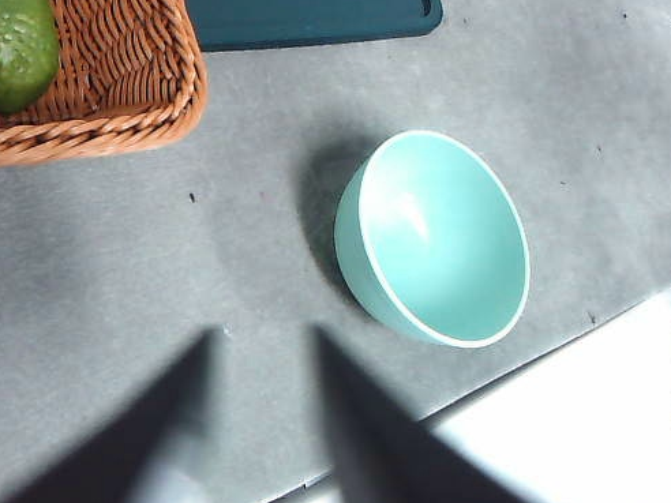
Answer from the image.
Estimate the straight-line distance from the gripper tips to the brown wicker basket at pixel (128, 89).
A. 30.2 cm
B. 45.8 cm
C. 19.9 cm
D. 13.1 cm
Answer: C
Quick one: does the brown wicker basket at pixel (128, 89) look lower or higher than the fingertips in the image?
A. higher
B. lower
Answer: A
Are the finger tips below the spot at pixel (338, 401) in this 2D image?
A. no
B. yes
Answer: A
